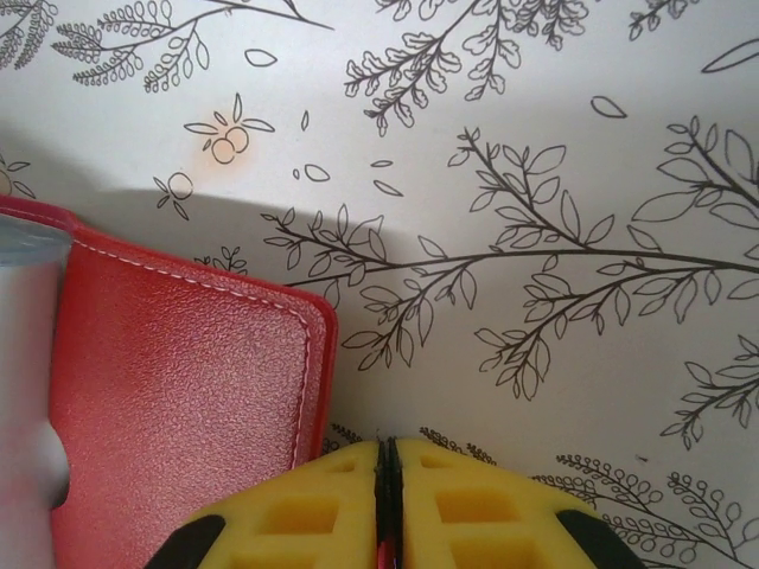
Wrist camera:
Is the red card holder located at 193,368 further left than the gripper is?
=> Yes.
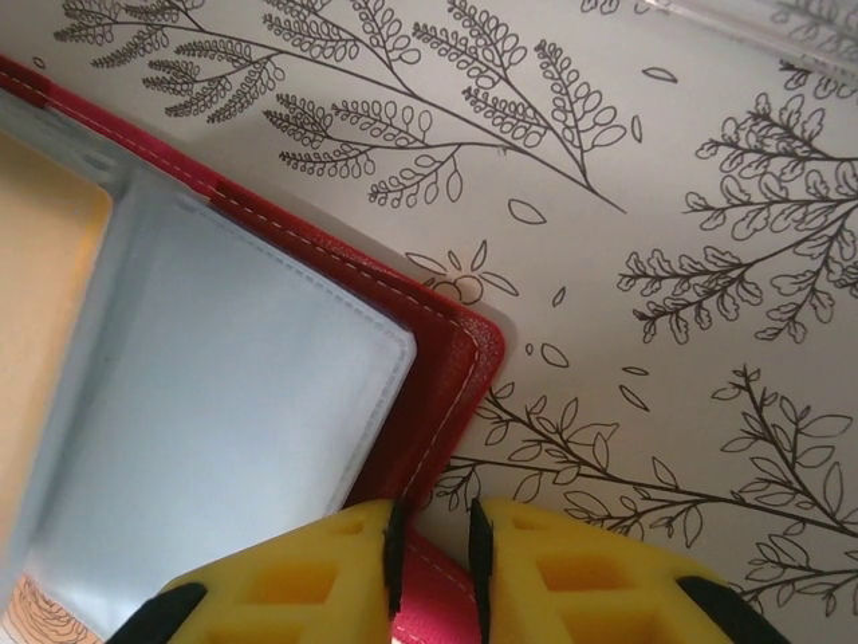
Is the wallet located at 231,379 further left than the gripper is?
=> Yes.
